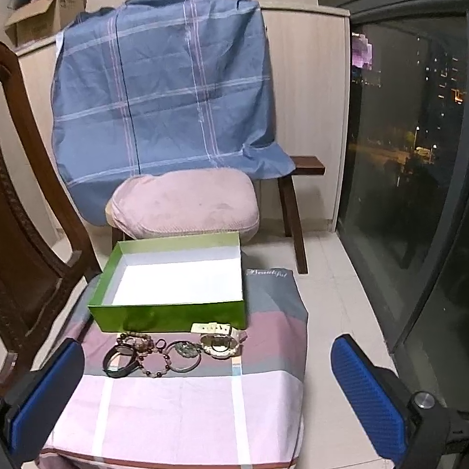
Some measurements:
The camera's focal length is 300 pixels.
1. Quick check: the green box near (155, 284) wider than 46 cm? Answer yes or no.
No.
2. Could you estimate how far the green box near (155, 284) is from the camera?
62.0 cm, roughly.
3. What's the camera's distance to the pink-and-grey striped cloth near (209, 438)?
I'd estimate 34.9 cm.
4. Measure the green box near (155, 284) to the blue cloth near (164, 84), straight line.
roughly 86.3 cm
